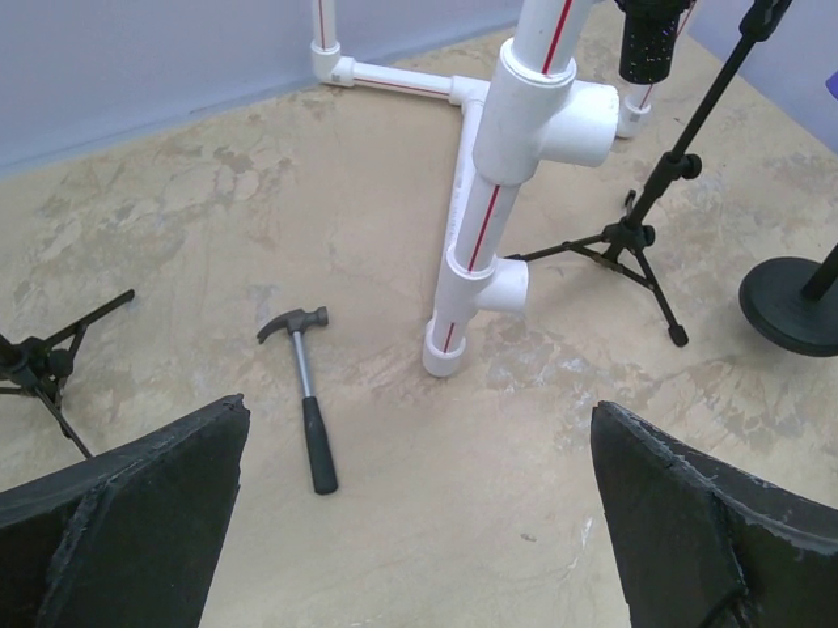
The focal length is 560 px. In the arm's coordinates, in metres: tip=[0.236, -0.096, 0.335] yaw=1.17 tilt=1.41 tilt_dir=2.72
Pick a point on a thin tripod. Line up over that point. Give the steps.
Thin tripod: at (30, 365)
Spot straight below the gripper: (386, 581)
Error right in the picture ≈ -0.262 m
Error up in the picture ≈ 0.127 m
Picture right, in the arm's axes = (cos(yaw), sin(yaw)) = (cos(1.17), sin(1.17)) = (0.390, 0.921)
Picture up, in the arm's axes = (-sin(yaw), cos(yaw)) = (-0.921, 0.390)
Move = error right × picture right + error up × picture up = -0.262 × (0.390, 0.921) + 0.127 × (-0.921, 0.390) = (-0.219, -0.192) m
Goal = tip + move = (0.236, -0.096) + (-0.219, -0.192) = (0.017, -0.288) m
Distance to move = √((-0.219)² + (-0.192)²) = 0.291 m
Lined up before moving (within 0.02 m)? 0.291 ≥ 0.02, so no
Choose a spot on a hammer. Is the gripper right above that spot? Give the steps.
Hammer: at (296, 321)
Spot straight below the gripper: (386, 581)
Error right in the picture ≈ -0.092 m
Error up in the picture ≈ 0.211 m
Picture right, in the arm's axes = (cos(yaw), sin(yaw)) = (cos(1.17), sin(1.17)) = (0.390, 0.921)
Picture up, in the arm's axes = (-sin(yaw), cos(yaw)) = (-0.921, 0.390)
Move = error right × picture right + error up × picture up = -0.092 × (0.390, 0.921) + 0.211 × (-0.921, 0.390) = (-0.230, -0.002) m
Goal = tip + move = (0.236, -0.096) + (-0.230, -0.002) = (0.006, -0.098) m
Distance to move = √((-0.230)² + (-0.002)²) = 0.230 m
Lined up (within 0.02 m)? 0.230 ≥ 0.02, so no
